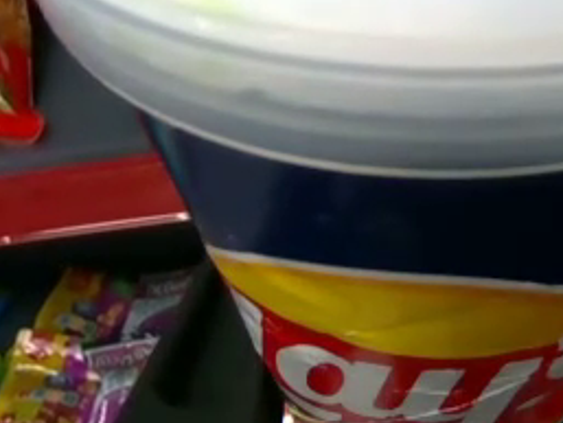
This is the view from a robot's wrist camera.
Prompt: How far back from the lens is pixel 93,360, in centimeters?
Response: About 79 cm.

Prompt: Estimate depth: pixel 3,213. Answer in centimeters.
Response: 42 cm.

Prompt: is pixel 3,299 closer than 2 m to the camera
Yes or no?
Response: Yes.

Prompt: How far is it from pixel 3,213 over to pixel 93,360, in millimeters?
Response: roughly 407 mm

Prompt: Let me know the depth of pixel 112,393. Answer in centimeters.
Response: 76 cm, roughly.

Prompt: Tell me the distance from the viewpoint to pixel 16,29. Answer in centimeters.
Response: Estimated at 46 cm.

